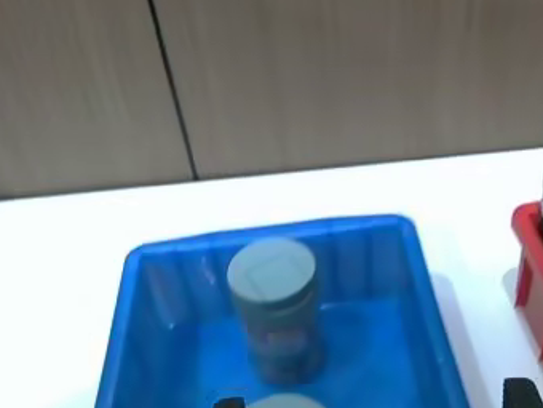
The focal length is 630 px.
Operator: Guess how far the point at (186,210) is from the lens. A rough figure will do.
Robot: 52 cm.
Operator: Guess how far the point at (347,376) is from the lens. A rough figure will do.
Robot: 38 cm.
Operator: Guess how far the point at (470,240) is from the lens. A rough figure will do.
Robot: 46 cm.
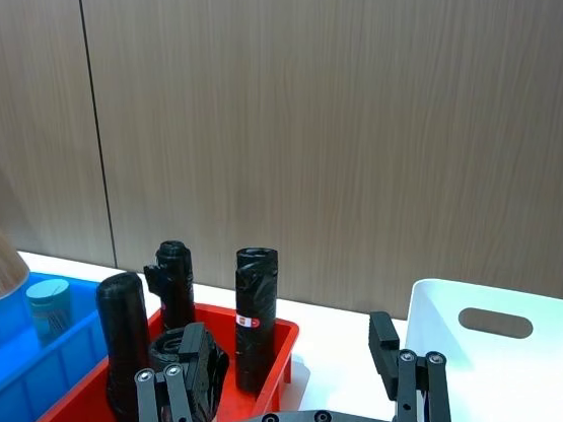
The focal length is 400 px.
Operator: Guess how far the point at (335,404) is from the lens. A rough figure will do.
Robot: 45 cm.
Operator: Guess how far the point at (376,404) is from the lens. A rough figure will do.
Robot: 45 cm.
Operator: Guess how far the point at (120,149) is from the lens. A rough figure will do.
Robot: 66 cm.
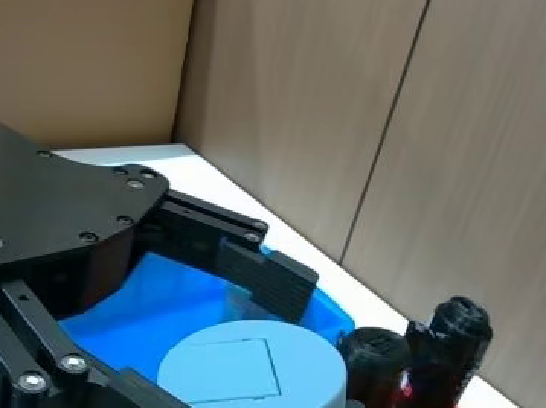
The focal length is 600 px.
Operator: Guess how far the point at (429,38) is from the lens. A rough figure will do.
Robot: 62 cm.
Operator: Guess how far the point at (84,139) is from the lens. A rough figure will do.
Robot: 89 cm.
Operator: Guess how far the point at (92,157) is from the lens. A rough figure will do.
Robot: 86 cm.
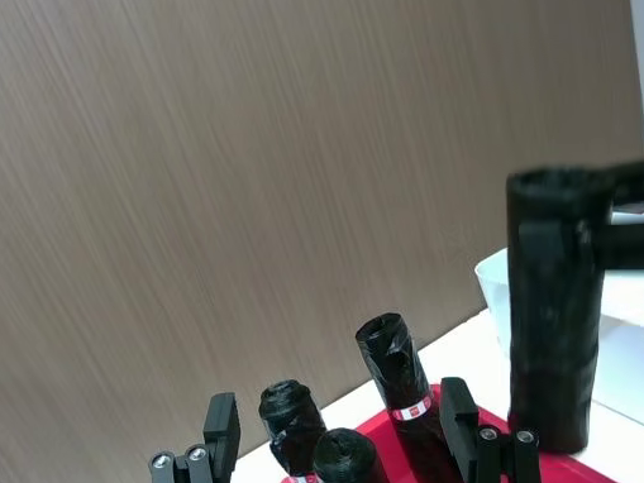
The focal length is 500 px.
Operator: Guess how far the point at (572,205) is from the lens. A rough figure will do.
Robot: 22 cm.
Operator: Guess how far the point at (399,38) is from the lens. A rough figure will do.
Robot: 59 cm.
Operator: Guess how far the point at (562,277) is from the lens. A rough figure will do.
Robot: 23 cm.
